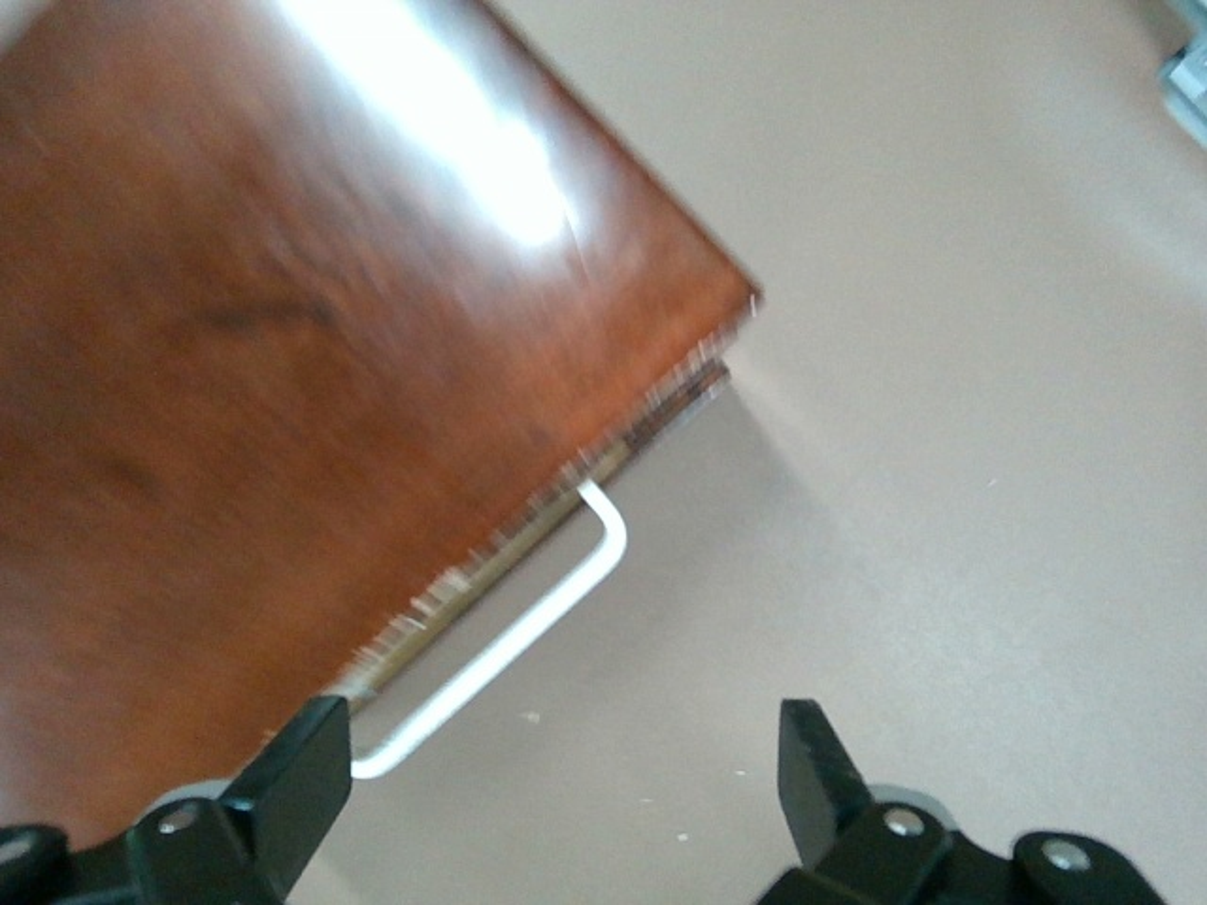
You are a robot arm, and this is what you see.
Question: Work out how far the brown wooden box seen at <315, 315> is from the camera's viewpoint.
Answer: ~0.251 metres

